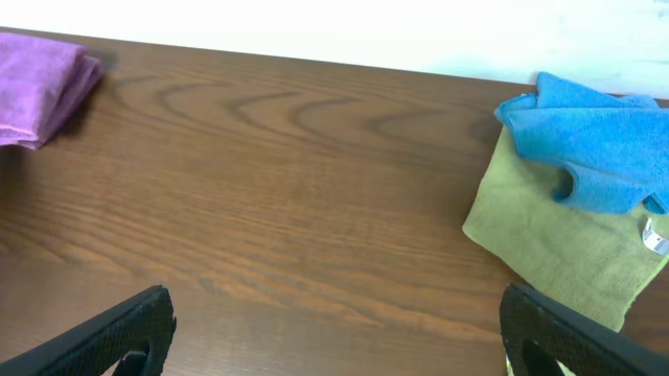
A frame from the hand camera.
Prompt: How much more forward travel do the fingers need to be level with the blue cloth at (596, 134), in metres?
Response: 0.31

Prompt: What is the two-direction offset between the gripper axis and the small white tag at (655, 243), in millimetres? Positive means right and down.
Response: 350, 137

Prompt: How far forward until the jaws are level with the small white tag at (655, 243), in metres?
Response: 0.24

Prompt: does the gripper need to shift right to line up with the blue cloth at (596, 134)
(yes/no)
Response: Yes.

